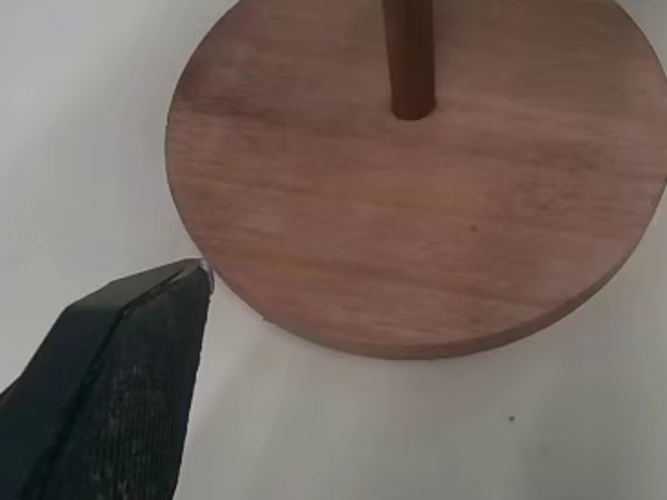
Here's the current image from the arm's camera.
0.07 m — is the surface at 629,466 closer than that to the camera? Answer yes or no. No.
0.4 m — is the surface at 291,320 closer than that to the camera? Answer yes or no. Yes.
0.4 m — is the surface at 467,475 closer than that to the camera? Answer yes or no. Yes.
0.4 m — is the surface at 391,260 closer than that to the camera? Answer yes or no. Yes.
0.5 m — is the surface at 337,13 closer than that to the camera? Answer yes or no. Yes.
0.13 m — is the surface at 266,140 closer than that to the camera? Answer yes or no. No.
